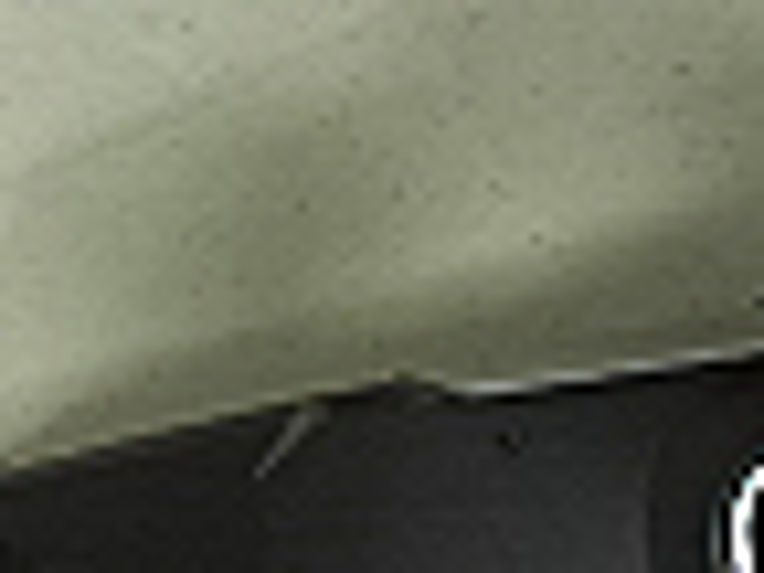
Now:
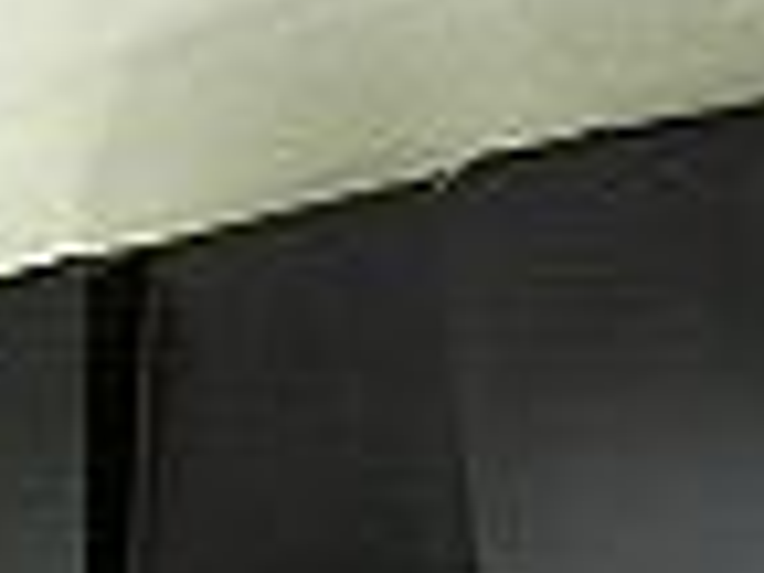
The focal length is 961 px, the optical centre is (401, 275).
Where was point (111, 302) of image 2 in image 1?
out of view
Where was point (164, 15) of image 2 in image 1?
[47, 151]
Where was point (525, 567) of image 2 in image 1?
out of view
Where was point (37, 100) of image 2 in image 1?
out of view
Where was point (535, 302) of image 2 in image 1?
out of view
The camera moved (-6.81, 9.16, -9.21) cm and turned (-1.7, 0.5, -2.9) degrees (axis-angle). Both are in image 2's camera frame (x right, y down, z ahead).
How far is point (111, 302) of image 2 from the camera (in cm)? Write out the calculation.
In image 1: out of view, so can't triangulate
Depth ≈ 49.6 cm
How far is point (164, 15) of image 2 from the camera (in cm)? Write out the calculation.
In image 1: (47, 151)
Lens distortion: small
Without the rotation = (47, 151) rotated by (1.7, -0.5, 2.9) degrees = (43, 103)
Shift in x = 43 - 164 = -121 px
Pixels from centre = 43 - 401 = -358 px
Depth = (focal length * move right - pixels from centre * move ahead) / shift = (961 * (-6.81) - (-358) * (-9.21)) / (-121) = (-6544.41 - 3297.18) / (-121) = -9841.59 / (-121) = 81.3 cm
